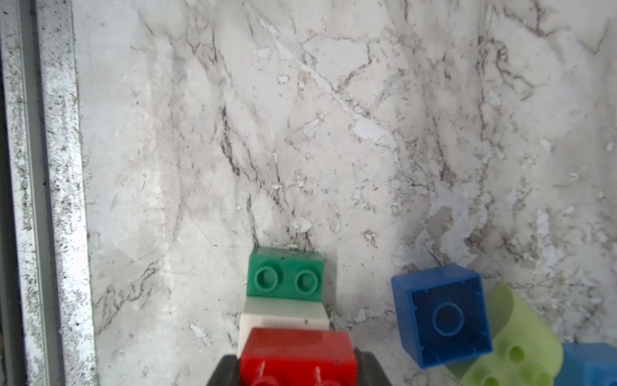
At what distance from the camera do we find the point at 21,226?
0.150 m

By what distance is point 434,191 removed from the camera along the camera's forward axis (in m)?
0.156

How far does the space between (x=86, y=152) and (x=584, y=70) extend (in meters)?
0.244

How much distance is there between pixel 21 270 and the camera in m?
0.150

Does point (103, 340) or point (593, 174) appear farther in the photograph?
point (593, 174)

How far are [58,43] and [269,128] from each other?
0.388 feet

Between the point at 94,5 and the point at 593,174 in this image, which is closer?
the point at 94,5

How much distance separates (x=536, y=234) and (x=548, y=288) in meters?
0.026

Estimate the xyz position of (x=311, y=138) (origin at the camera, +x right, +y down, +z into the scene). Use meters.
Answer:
(0.001, -0.024, 0.149)

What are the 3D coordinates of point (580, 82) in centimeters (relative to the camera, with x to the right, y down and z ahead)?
(13.4, -5.1, 16.4)

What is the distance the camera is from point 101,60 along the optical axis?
0.138 meters

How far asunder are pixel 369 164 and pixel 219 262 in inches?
3.29

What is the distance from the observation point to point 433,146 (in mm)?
155

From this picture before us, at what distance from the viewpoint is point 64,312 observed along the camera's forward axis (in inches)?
6.01

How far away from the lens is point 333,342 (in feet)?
0.298

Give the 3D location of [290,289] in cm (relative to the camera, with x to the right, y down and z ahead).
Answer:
(-0.8, 3.7, 12.7)

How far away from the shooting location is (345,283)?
15.1cm

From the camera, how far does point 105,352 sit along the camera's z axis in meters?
0.138

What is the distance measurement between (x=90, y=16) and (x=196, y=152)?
0.075m

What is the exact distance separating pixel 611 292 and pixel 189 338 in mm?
211

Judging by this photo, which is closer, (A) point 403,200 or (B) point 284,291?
(B) point 284,291
